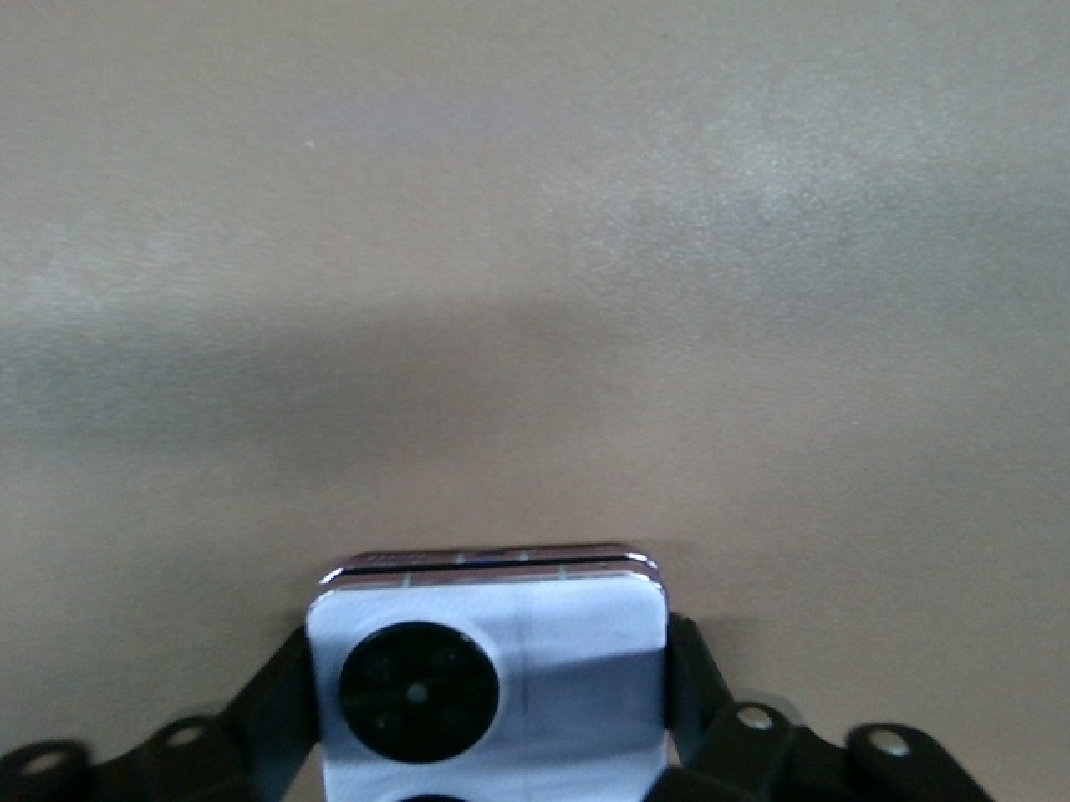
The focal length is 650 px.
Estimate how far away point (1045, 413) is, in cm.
14.0
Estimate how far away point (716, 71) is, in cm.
12.5
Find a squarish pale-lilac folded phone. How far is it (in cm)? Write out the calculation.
Location: (492, 675)
Opposite edges: (315, 672), (662, 672)
Span in the image = 662 - 315 = 347 px
True span ~ 6.9 cm
Distance = focal length * true span / span in the image = 650 * 6.9 / 347 = 12.9 cm
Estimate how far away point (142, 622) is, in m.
0.137
